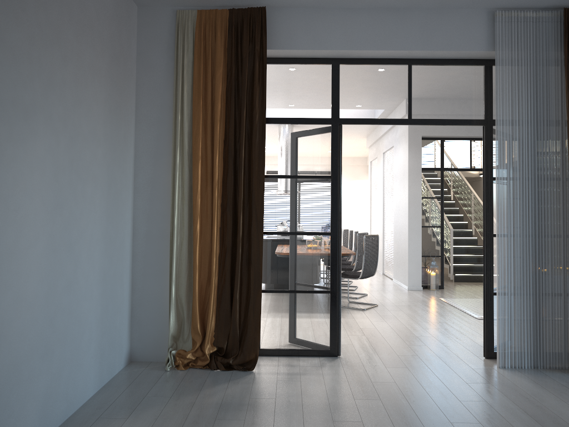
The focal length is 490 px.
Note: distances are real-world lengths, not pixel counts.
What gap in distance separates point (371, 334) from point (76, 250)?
10.8 ft

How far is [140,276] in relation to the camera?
4237mm

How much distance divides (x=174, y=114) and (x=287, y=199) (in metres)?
1.23

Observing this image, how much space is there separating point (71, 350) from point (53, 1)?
2.08m

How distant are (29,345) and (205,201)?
74.8 inches

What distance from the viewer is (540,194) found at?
4.20 meters

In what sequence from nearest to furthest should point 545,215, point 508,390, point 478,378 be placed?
point 508,390 < point 478,378 < point 545,215

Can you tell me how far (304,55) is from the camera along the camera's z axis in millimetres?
4450

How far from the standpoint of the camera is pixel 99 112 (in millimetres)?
3477

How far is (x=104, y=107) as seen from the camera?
11.7 feet

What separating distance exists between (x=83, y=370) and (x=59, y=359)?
39 centimetres

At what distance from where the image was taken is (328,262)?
4448 millimetres

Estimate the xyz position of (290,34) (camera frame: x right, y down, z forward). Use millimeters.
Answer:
(56, -1446, 4298)

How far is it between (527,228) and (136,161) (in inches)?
133

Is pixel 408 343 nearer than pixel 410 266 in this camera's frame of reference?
Yes

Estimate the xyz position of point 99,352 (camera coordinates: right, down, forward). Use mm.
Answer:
(-1324, 1082, 3519)

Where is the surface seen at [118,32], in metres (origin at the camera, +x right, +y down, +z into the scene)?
(-1.30, -1.31, 3.84)

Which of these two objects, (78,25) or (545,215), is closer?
(78,25)

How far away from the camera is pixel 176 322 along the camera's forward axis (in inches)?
162

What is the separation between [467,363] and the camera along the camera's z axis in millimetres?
4239

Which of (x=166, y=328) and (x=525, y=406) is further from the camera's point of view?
(x=166, y=328)

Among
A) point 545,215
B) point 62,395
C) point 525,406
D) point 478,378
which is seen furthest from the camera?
point 545,215

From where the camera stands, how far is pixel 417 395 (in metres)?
3.47
